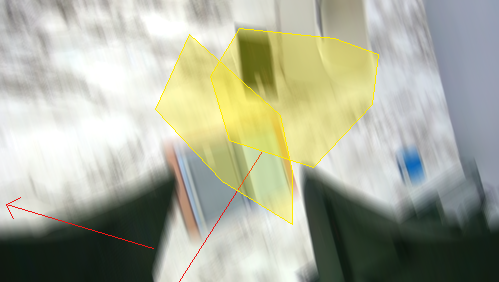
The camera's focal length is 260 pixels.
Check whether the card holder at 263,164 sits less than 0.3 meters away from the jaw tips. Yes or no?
Yes
